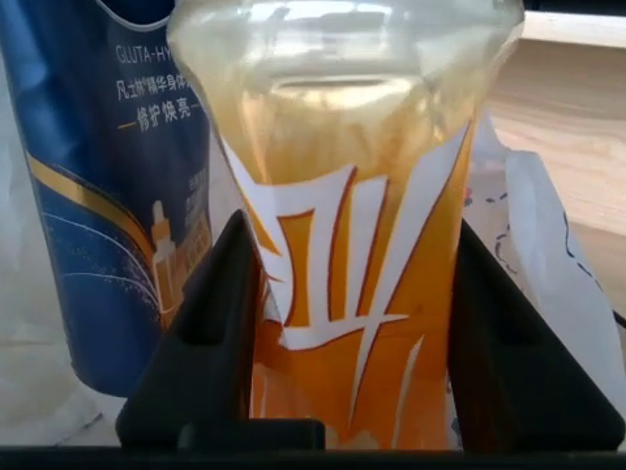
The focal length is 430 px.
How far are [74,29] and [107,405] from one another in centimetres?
11.8

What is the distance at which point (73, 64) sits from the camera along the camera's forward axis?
0.10 m

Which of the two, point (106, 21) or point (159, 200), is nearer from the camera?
point (106, 21)

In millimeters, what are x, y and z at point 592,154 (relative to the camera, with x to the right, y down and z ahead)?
(269, -77, 407)

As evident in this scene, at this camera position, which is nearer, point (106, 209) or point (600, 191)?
point (106, 209)

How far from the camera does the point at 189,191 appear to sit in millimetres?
157

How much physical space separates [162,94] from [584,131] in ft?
1.36

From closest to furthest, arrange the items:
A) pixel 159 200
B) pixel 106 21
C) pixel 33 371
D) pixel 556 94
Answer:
pixel 106 21 → pixel 159 200 → pixel 33 371 → pixel 556 94

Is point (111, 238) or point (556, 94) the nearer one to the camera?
point (111, 238)

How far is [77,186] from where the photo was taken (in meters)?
0.12

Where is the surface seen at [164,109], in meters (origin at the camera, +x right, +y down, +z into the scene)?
(-0.048, -0.041, 0.138)

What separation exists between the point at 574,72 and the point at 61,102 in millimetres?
435

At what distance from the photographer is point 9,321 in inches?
7.38

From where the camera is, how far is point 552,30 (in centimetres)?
30.3

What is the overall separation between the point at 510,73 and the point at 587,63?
66 mm

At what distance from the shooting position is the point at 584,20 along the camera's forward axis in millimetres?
290

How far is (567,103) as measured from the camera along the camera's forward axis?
1.329 ft

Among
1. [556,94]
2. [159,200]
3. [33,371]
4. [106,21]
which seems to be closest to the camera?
[106,21]

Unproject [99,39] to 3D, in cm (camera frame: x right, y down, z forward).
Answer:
(-5.6, -5.1, 11.0)

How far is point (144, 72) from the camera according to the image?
0.419ft

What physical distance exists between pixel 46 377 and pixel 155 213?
10.4 centimetres

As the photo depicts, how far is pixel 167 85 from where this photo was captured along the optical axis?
13.9 centimetres

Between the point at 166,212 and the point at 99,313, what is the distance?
1.51 inches
